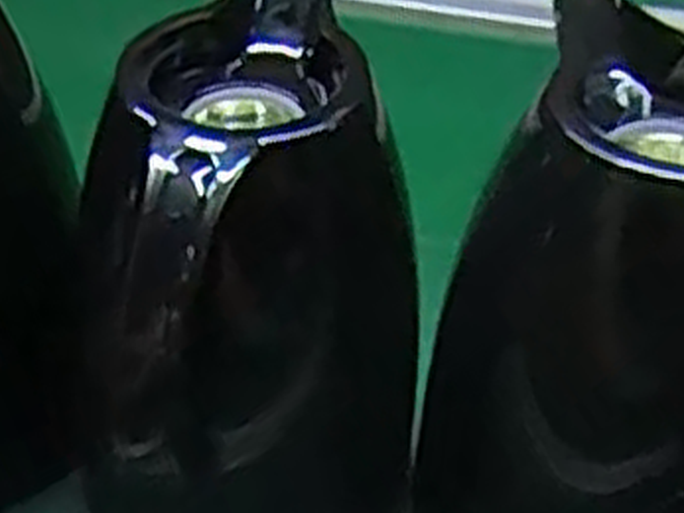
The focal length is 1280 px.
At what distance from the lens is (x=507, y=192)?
0.418 m

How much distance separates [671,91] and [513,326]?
0.092m

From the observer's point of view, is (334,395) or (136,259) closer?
(136,259)

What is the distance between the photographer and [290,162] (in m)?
0.383

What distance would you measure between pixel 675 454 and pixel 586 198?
9.8 centimetres

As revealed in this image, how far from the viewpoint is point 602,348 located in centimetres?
43.1

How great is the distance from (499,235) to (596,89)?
5.6cm

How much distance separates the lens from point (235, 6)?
16.78 inches

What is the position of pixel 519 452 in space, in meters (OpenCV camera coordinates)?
(0.063, 0.070, 0.461)

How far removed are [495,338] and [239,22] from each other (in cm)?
13.9

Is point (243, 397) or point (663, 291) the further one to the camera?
point (243, 397)

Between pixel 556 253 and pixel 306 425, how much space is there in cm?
12.0

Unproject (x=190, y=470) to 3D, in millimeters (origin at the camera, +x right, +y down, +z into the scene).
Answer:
(-57, 81, 479)

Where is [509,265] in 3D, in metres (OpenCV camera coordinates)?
(0.056, 0.003, 0.431)

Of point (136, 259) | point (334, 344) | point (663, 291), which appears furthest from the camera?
point (334, 344)

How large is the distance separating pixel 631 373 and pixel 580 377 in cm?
1.7

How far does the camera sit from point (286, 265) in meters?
0.424

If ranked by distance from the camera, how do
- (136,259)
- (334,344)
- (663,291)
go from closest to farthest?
(136,259)
(663,291)
(334,344)

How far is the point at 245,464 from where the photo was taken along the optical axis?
1.582 feet

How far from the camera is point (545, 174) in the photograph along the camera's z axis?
0.404 meters

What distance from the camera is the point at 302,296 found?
43.8 cm

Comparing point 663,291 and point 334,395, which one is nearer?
point 663,291

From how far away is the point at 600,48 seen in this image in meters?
0.426
